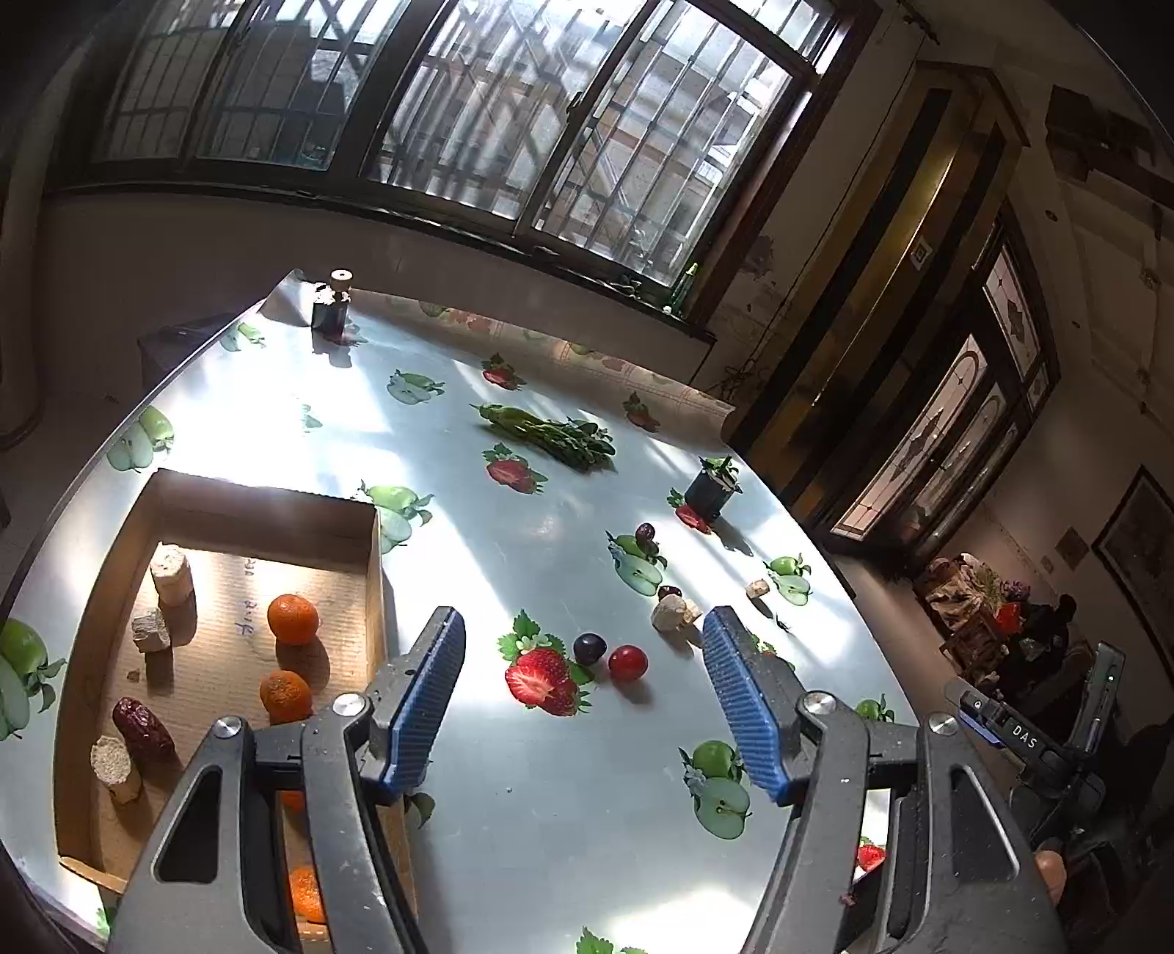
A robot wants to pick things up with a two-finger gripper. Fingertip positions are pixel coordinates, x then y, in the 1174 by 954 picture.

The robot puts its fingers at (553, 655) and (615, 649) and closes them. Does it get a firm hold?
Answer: No

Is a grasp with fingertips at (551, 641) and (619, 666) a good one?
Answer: No

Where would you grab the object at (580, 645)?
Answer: [[576, 678], [595, 632]]

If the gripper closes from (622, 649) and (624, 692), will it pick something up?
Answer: Yes

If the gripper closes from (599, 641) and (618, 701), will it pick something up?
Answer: No

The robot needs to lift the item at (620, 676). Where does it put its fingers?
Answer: [[616, 642], [627, 698]]

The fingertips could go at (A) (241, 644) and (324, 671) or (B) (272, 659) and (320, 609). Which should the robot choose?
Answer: B

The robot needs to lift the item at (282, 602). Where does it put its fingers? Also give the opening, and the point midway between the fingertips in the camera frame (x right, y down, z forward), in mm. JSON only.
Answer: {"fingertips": [[255, 633], [333, 629]], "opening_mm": 57, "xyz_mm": [-192, 90, 243]}

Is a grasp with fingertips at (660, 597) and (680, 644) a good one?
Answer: Yes

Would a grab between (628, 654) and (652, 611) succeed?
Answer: No

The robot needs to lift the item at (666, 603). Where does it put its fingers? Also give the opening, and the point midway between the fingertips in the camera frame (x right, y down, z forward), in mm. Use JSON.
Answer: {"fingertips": [[641, 613], [685, 624]], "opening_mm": 51, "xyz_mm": [75, 120, 419]}

